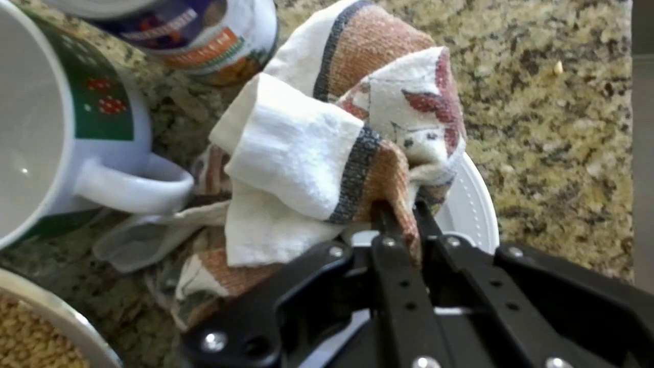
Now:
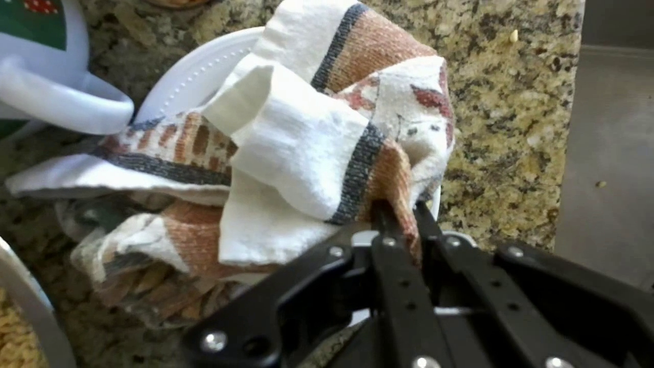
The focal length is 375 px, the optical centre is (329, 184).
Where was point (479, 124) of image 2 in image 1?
[532, 159]
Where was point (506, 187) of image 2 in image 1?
[570, 220]
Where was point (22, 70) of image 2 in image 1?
[101, 168]
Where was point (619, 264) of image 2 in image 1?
out of view
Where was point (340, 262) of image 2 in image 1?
on the gripper
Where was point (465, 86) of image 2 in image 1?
[512, 123]
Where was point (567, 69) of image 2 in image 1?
[621, 93]
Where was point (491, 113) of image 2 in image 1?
[544, 146]
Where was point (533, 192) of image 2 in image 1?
[601, 222]
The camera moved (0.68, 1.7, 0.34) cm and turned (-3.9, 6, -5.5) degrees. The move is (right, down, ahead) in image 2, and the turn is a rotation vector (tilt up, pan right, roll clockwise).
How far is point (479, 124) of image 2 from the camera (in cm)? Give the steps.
In image 1: (532, 159)
Lens distortion: small
With the camera's turn undone = (532, 159) rotated by (3.9, -6, 5.5) degrees = (487, 152)
Disparity in y = 152 − 124 = 28 px
Pixels from centre = 152 − 184 = -32 px
Depth = (focal length × move down − pixels from centre × move ahead) / disparity = (375 × 1.7 − (-32) × 0.34) / 28 = (637.5 − (-10.88)) / 28 = 648.38 / 28 = 23.2 cm
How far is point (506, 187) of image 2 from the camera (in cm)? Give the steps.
In image 1: (570, 220)
Lens distortion: small
With the camera's turn undone = (570, 220) rotated by (3.9, -6, 5.5) degrees = (514, 213)
Disparity in y = 213 − 187 = 26 px
Pixels from centre = 213 − 184 = 29 px
Depth = (focal length × move down − pixels from centre × move ahead) / disparity = (375 × 1.7 − 29 × 0.34) / 26 = (637.5 − 9.86) / 26 = 627.64 / 26 = 24.1 cm
